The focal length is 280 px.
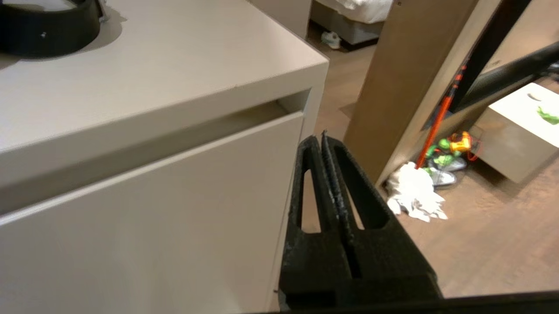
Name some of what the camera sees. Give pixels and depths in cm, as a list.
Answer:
- mop [415,190]: 116.8 cm

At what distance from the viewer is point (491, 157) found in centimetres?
123.9

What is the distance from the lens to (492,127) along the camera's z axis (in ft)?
3.965

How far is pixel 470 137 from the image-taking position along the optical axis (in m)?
1.286

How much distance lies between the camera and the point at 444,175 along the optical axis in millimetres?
1250
